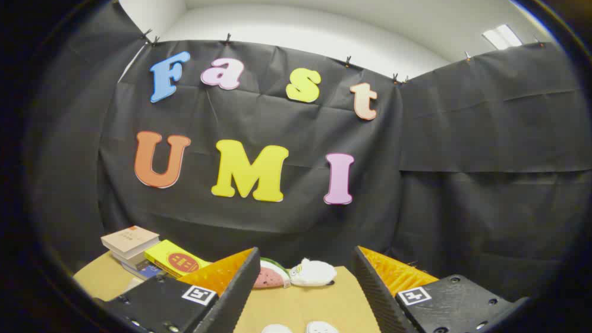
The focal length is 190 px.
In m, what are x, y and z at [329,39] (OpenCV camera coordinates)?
(0.238, -1.169, 1.192)

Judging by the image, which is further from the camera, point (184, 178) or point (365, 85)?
point (365, 85)

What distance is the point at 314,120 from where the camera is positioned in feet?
3.385

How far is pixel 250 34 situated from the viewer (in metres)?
1.068

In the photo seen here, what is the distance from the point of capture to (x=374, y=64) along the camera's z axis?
1.209m

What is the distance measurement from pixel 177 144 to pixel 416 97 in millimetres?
1474

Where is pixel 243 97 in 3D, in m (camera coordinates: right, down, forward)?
(-0.292, -0.426, 0.961)

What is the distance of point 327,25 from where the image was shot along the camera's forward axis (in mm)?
1226

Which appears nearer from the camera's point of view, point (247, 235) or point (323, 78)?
point (247, 235)

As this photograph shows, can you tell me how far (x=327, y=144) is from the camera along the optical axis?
101.8 centimetres

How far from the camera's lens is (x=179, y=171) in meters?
0.842

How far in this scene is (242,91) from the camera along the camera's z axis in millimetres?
965

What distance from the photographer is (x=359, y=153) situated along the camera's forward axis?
1026 mm

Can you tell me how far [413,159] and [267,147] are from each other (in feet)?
2.728

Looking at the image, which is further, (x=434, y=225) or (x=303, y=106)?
(x=303, y=106)

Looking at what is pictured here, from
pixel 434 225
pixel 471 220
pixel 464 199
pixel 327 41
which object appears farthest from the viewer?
pixel 327 41

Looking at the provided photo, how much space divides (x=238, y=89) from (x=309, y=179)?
2.279ft

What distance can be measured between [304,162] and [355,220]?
0.473 m

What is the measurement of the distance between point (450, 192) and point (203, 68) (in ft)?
5.221

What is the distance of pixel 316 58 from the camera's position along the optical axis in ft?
3.568

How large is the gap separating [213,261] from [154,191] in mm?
507

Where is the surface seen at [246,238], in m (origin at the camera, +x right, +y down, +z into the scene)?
(-0.249, 0.404, 0.868)

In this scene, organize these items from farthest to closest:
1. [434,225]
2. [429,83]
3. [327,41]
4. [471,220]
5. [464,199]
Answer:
[327,41] > [429,83] > [434,225] > [464,199] > [471,220]
